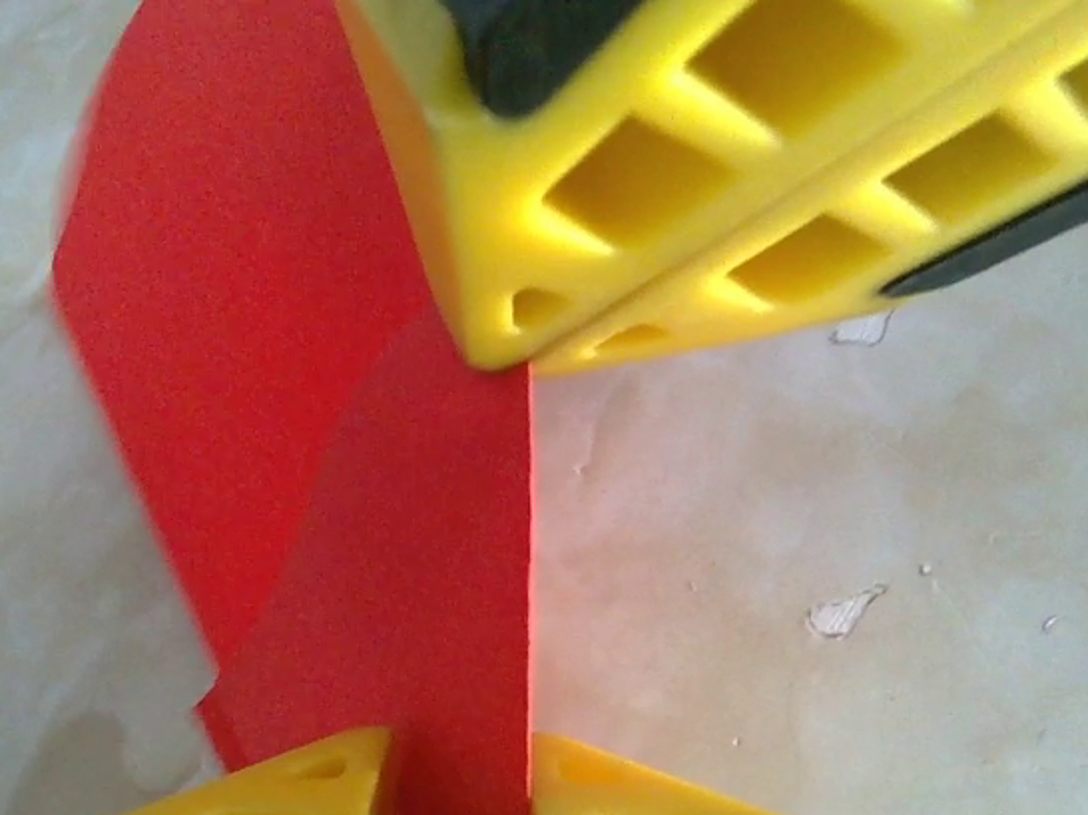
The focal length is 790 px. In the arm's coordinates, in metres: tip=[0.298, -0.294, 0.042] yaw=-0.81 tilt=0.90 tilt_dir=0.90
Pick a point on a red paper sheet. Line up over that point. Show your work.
Red paper sheet: at (196, 317)
Going straight down, the gripper lands at: (454, 771)
Offset right in the image: about -0.052 m
Offset up in the image: about 0.081 m
Image right, in the arm's axes = (cos(yaw), sin(yaw)) = (cos(-0.81), sin(-0.81)) = (0.689, -0.724)
Image up, in the arm's axes = (-sin(yaw), cos(yaw)) = (0.724, 0.689)
Move = offset right * image right + offset up * image up = -0.052 * (0.689, -0.724) + 0.081 * (0.724, 0.689) = (0.023, 0.093) m
Goal = tip + move = (0.298, -0.294) + (0.023, 0.093) = (0.321, -0.201) m
Distance to move = sqrt(0.023^2 + 0.093^2) = 0.096 m
Lined up before moving (within 0.02 m)? 0.096 >= 0.02, so no
